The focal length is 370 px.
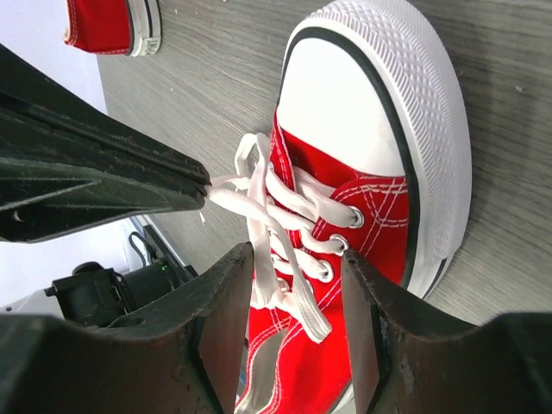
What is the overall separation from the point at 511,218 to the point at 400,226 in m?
0.042

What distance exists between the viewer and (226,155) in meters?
0.302

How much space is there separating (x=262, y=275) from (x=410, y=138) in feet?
0.277

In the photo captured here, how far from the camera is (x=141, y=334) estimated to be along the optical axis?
2.40 inches

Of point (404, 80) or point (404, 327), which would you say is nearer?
point (404, 327)

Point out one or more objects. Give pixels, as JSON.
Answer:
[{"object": "white lace", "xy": [228, 194]}]

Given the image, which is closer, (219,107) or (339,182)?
(339,182)

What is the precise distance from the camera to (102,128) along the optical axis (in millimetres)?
127

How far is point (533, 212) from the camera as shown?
0.123 m

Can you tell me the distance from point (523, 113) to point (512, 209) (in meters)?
0.034

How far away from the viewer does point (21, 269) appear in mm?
717

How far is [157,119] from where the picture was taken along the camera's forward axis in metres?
0.411

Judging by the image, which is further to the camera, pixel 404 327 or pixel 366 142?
pixel 366 142

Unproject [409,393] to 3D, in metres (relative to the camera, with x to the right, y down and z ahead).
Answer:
(0.022, 0.031, 0.060)

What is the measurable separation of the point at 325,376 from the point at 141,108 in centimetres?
37.1

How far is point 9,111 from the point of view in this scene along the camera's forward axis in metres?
0.115

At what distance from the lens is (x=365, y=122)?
0.119m

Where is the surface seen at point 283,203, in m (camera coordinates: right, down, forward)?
(0.003, -0.001, 0.163)
